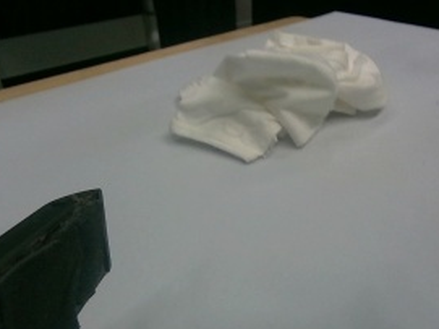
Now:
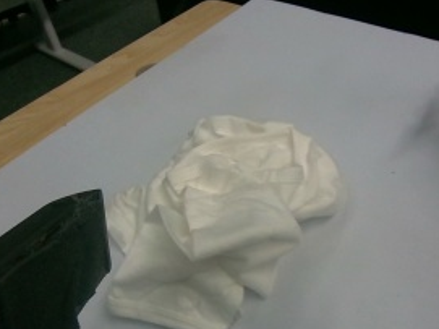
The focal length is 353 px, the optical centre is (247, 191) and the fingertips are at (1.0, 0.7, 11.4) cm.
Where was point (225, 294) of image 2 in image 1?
[265, 123]
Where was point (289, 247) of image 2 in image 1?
[326, 94]
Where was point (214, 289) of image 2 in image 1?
[256, 122]
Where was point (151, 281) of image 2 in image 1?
[208, 110]
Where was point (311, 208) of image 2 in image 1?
[348, 84]
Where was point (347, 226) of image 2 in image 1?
[385, 124]
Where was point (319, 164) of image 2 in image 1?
[364, 66]
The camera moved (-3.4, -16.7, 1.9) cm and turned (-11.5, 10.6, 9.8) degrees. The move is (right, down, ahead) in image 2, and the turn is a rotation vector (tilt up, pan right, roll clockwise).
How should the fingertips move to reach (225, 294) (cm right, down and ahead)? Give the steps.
Match in image 1: (265, 123)
Lens distortion: small
With the camera's turn undone = (265, 123) rotated by (11.5, -10.6, -9.8) degrees = (179, 48)
Parallax in y = 48 - 294 = -246 px
Pixels from centre = 48 - 191 = -143 px
Depth = (focal length × move down - pixels from centre × move ahead) / parallax = (353 × (-16.7) - (-143) × 1.9) / (-246) = (-5895.1 - (-271.7)) / (-246) = -5623.4 / (-246) = 22.9 cm
Right of the camera = (x - centre x) × depth / focal length = (225 - 247) × 22.9 / 353 = -1.4 cm
Down from the camera = (y - centre y) × depth / focal length = (294 - 191) × 22.9 / 353 = 6.7 cm
From the fingertips = (right, down, depth) - fingertips = (-1.4, 6.7, 22.9) - (1.0, 0.7, 11.4) = (-2.4, 6.0, 11.5) cm
Is that point where the fingertips would close? no
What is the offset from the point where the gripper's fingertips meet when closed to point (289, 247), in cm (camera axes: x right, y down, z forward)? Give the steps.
Match in image 1: (326, 94)
Lens distortion: small
With the camera's turn undone = (326, 94) rotated by (11.5, -10.6, -9.8) degrees = (238, 8)
Parallax in y = 8 - 247 = -239 px
Pixels from centre = 8 - 191 = -183 px
Depth = (focal length × move down - pixels from centre × move ahead) / parallax = (353 × (-16.7) - (-183) × 1.9) / (-239) = (-5895.1 - (-347.7)) / (-239) = -5547.4 / (-239) = 23.2 cm
Right of the camera = (x - centre x) × depth / focal length = (289 - 247) × 23.2 / 353 = 2.8 cm
Down from the camera = (y - centre y) × depth / focal length = (247 - 191) × 23.2 / 353 = 3.7 cm
From the fingertips = (right, down, depth) - fingertips = (2.8, 3.7, 23.2) - (1.0, 0.7, 11.4) = (1.8, 3.0, 11.8) cm
Is that point where the fingertips would close? no
